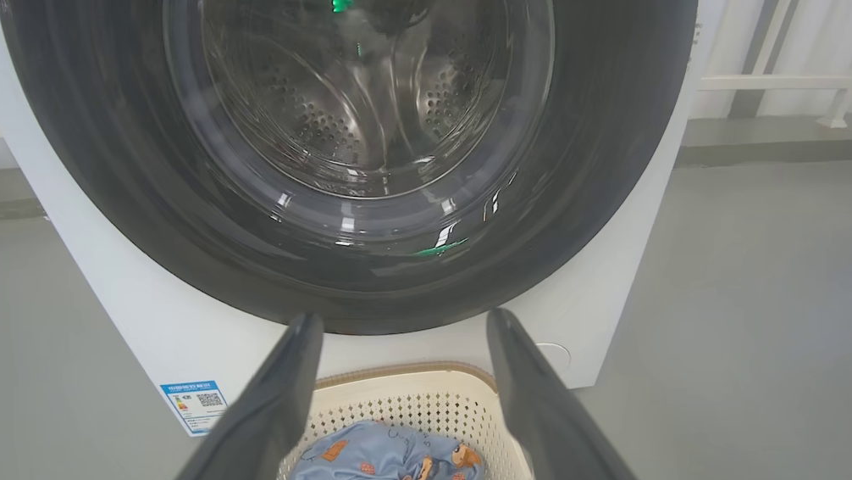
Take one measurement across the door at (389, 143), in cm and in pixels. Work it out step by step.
Real size ≈ 46.9 cm
Endpoints: (51, 143), (655, 143)
Apparent size = 655 - 51 = 604 px
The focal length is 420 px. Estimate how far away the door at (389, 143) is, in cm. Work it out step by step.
Distance from the camera = focal length · real size / apparent size = 420 · 46.9 / 604 = 32.6 cm
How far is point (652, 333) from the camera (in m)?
0.708
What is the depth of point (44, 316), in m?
0.780
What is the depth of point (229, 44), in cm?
33.5
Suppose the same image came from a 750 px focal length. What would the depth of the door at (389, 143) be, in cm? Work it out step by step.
Distance from the camera = focal length · real size / apparent size = 750 · 46.9 / 604 = 58.2 cm
